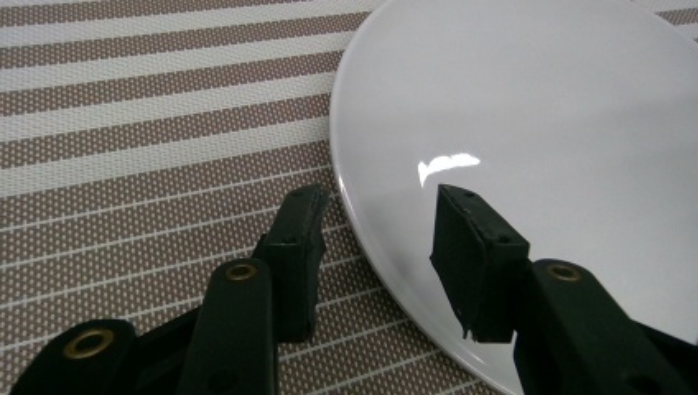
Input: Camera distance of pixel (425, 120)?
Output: roughly 5.9 inches
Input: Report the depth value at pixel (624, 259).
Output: roughly 5.7 inches
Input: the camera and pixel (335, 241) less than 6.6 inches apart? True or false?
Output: true
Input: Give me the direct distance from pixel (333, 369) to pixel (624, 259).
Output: roughly 4.9 inches
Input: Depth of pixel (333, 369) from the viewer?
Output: roughly 4.6 inches
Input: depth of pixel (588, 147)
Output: roughly 6.4 inches
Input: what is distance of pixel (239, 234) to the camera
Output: roughly 5.1 inches
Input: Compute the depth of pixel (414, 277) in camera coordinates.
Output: roughly 4.1 inches
